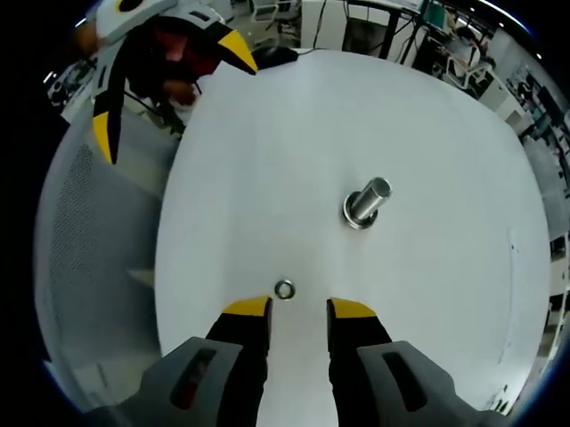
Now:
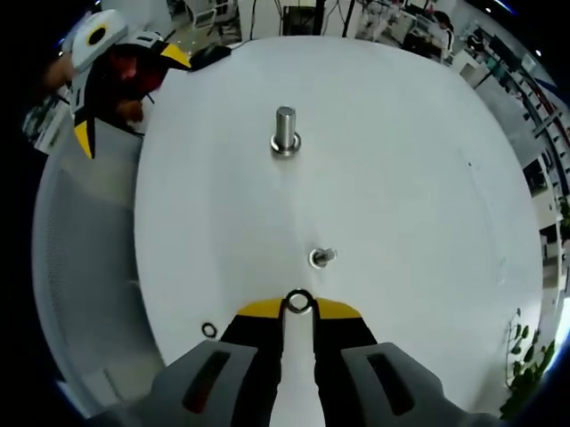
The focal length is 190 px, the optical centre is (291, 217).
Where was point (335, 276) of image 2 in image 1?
hidden
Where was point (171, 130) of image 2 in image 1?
[214, 142]
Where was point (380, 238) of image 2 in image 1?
[418, 330]
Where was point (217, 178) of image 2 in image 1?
[267, 231]
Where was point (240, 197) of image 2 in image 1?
[290, 265]
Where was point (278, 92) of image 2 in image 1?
[352, 129]
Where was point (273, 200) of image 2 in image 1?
[329, 278]
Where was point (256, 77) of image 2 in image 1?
[326, 99]
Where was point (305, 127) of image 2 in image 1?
hidden
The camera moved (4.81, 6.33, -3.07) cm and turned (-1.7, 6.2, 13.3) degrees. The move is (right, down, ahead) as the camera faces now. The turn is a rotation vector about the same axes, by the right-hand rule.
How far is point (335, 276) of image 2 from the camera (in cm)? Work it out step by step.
Same point in image 1: hidden, so can't triangulate
Depth ≈ 18.6 cm
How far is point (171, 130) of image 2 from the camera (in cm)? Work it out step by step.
Same point in image 1: (214, 142)
Lens distortion: too large to triangulate
Depth ≈ 23.5 cm
